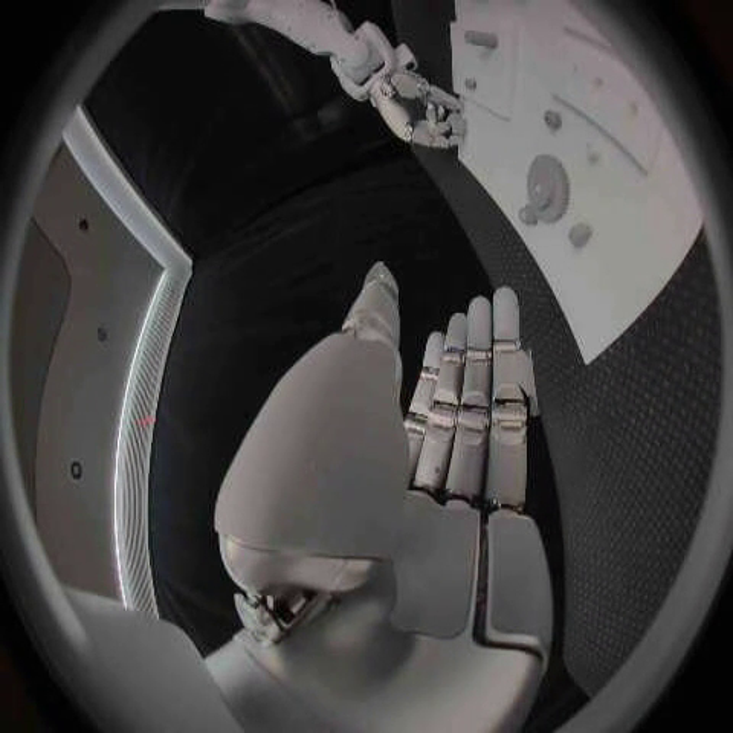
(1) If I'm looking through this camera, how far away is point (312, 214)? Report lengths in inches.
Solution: 40.4 inches
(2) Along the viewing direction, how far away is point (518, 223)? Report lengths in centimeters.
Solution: 22.0 centimeters
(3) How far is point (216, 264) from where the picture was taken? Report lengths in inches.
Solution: 45.6 inches
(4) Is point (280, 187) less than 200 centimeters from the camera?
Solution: Yes
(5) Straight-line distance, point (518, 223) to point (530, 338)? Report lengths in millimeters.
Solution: 132 millimeters
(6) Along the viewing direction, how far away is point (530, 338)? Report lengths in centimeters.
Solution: 25.0 centimeters
